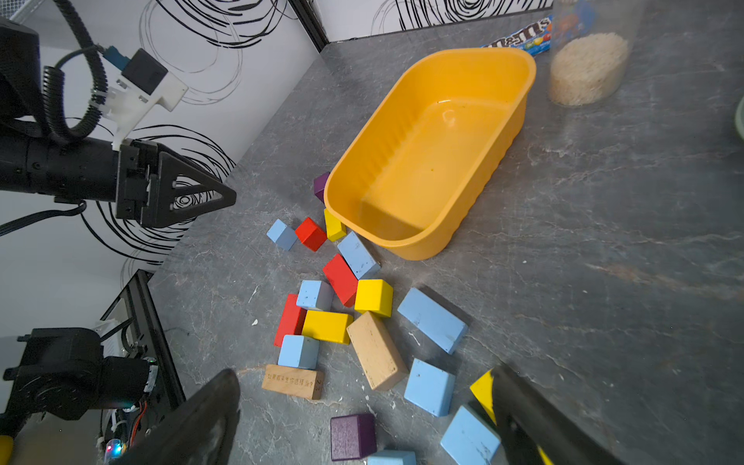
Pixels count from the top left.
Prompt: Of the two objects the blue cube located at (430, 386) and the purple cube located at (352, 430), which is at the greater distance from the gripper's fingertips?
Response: the purple cube

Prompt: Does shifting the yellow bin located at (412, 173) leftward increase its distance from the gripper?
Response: no

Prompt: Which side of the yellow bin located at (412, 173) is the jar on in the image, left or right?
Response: right

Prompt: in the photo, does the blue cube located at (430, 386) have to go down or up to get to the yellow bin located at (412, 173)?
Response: up

